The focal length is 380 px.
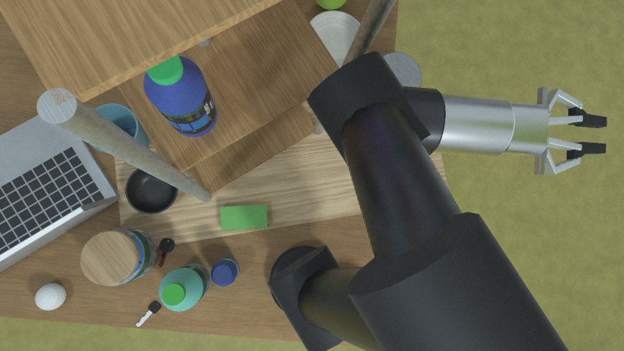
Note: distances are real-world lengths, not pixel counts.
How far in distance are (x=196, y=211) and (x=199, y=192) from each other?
12.9 centimetres

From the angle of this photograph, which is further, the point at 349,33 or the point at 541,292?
the point at 541,292

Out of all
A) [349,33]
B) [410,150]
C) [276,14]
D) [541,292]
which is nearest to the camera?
[410,150]

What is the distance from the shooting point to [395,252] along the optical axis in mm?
254

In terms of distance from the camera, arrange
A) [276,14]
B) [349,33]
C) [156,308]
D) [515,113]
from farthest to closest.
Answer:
[349,33] > [156,308] > [276,14] > [515,113]

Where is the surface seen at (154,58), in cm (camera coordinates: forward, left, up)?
(21.4, 8.8, 6.6)

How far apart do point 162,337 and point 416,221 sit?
4.939 ft

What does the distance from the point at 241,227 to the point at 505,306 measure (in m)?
0.539

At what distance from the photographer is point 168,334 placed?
1.482 m

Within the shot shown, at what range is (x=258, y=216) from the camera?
27.26 inches

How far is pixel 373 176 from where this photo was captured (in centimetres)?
30.8

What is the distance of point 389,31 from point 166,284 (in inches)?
25.54

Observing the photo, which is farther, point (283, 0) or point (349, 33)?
point (349, 33)

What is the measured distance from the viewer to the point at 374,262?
0.893 ft

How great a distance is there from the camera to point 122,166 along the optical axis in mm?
700

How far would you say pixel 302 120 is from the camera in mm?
744

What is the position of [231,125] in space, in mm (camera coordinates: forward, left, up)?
(469, 99, 62)

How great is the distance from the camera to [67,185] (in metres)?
0.672

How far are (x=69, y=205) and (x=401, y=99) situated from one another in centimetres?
60.3

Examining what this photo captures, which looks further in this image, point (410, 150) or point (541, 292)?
point (541, 292)

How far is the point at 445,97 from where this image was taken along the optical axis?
40.1cm

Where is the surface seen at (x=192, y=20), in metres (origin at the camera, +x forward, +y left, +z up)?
(0.218, 0.068, 0.088)

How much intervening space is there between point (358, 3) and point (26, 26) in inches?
28.07
